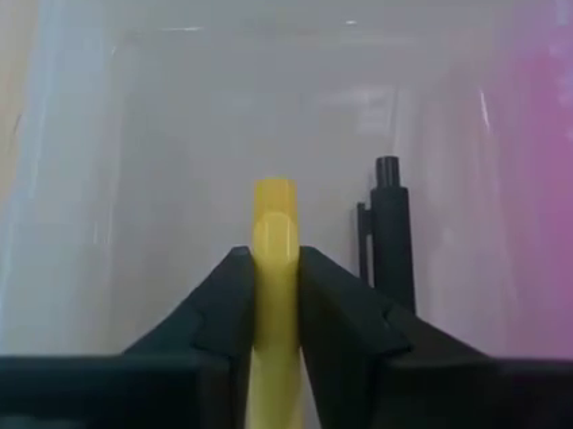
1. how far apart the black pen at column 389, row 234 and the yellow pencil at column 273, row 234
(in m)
0.044 m
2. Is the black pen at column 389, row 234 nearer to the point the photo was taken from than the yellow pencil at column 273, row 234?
nope
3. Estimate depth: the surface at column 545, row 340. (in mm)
132 mm
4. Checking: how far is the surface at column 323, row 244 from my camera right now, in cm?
13.3 cm
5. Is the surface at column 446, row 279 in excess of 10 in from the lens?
nope
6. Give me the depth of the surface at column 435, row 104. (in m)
0.149 m
